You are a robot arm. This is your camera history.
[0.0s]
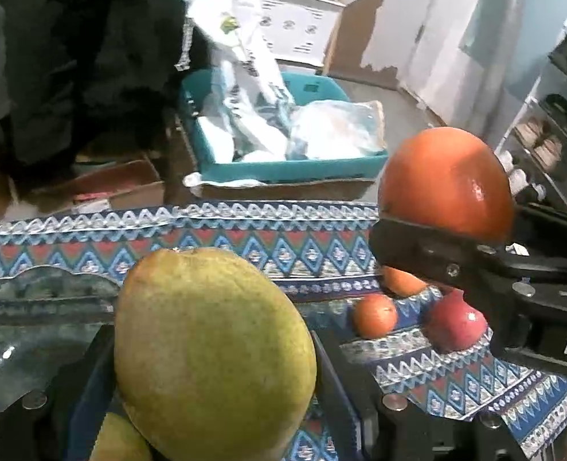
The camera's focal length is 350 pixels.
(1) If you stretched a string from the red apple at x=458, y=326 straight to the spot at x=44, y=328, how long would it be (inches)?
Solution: It's about 16.9 inches.
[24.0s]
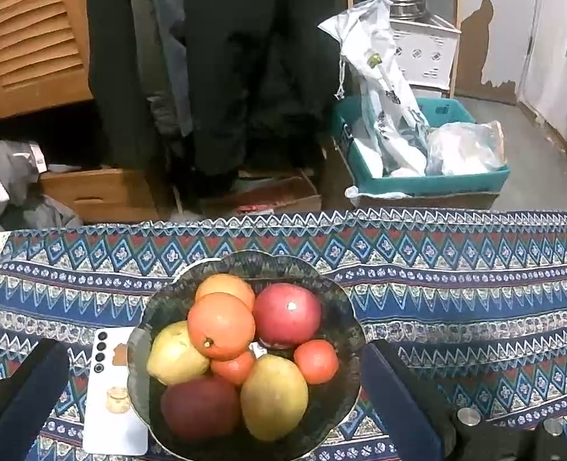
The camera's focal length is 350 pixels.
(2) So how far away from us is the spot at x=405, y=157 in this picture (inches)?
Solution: It's about 25.4 inches away.
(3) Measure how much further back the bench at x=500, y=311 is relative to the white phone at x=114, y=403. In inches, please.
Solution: Close to 3.9 inches.
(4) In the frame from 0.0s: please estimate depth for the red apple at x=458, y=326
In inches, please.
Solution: It's about 14.1 inches away.
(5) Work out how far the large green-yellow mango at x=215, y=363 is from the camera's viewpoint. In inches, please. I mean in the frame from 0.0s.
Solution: I'd say 3.0 inches.
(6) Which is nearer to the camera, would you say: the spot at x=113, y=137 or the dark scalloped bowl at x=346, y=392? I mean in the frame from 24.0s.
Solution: The dark scalloped bowl at x=346, y=392, by the look of it.
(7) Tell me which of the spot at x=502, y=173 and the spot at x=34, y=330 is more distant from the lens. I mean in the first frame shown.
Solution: The spot at x=34, y=330, it's more distant.
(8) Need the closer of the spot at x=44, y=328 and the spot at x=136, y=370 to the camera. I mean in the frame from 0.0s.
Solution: I'd say the spot at x=136, y=370.
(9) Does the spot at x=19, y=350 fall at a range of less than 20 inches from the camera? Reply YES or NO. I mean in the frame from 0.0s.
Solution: YES
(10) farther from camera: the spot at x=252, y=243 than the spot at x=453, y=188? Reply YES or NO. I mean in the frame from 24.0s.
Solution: NO
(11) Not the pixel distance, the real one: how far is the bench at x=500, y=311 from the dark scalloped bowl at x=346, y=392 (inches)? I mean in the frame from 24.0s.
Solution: Around 10.7 inches.
